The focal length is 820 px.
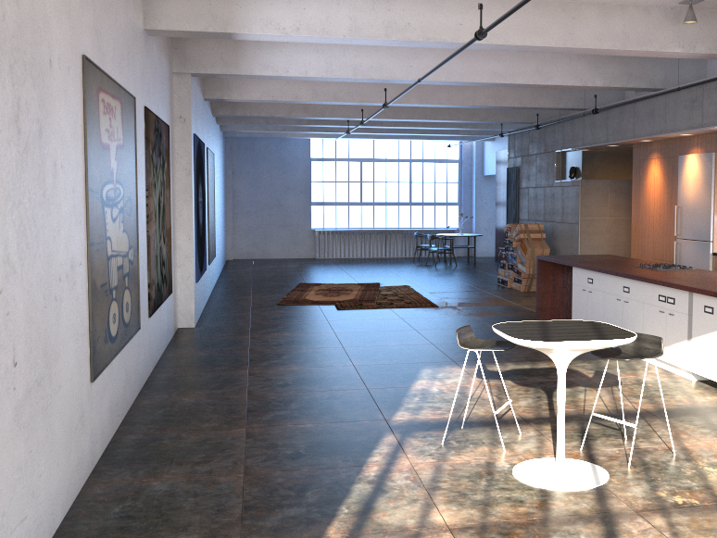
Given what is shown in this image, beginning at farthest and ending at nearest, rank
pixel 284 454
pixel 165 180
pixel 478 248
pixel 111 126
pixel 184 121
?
pixel 478 248, pixel 184 121, pixel 165 180, pixel 111 126, pixel 284 454

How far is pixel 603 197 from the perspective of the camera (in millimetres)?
14630

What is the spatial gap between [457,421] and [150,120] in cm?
461

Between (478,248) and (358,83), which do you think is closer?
(358,83)

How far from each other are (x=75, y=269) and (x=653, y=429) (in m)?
4.32

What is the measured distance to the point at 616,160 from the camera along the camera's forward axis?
14803 millimetres

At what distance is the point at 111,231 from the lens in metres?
6.35

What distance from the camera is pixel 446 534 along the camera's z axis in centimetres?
437

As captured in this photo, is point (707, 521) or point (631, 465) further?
point (631, 465)

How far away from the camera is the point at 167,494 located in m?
5.09

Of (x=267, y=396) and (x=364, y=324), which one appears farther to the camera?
(x=364, y=324)

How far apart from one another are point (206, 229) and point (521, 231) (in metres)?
5.94

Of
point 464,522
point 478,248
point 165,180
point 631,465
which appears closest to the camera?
point 464,522

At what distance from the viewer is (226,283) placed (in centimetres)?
1749

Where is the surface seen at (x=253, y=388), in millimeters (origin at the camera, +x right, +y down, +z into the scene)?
(-979, 1123, 7860)

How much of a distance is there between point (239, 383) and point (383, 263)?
14.8 m

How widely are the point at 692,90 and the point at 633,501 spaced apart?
297 inches

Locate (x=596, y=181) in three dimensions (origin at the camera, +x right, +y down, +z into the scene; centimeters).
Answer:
(432, -158, 1459)

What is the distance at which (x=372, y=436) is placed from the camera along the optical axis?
6204 millimetres

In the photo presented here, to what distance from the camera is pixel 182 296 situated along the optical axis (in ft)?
37.9

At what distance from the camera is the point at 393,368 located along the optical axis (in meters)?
8.69

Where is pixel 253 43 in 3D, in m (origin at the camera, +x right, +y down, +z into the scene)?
(-1.43, -3.07, 11.29)

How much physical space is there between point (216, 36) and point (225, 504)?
5.39 meters
